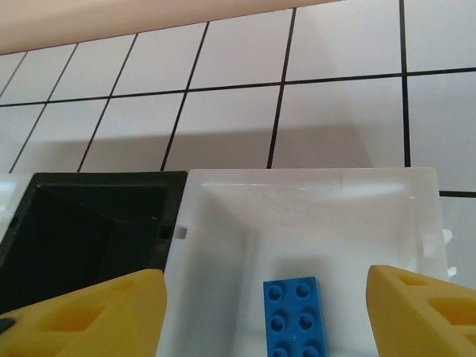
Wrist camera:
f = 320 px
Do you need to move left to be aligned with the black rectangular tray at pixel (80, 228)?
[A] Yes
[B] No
[A] Yes
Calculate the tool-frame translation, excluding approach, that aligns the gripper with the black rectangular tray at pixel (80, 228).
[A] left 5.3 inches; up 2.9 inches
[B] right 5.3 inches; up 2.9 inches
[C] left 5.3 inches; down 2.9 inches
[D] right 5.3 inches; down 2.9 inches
[C] left 5.3 inches; down 2.9 inches
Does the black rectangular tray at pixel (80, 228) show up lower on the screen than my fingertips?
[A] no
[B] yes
[A] no
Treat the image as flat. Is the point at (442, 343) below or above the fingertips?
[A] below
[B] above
[A] below
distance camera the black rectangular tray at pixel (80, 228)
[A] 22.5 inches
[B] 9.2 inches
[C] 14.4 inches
[B] 9.2 inches
